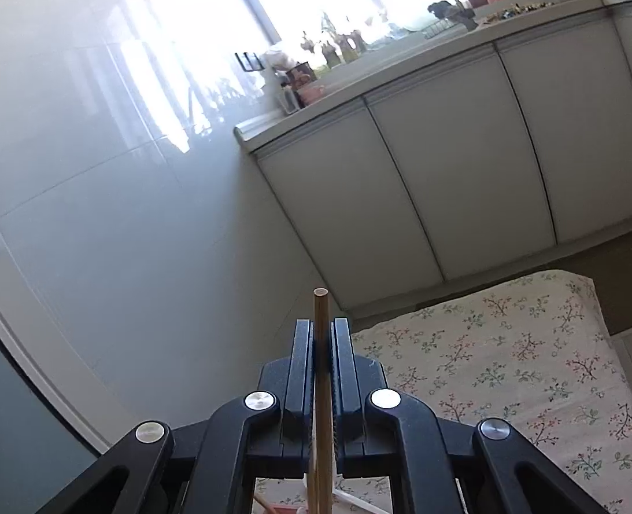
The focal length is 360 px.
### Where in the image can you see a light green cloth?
Not in view

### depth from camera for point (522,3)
About 97.7 centimeters

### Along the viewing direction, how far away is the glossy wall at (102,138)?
About 62.6 centimeters

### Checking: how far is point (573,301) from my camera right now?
About 47.6 centimeters

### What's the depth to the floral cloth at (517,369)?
About 45.1 centimeters

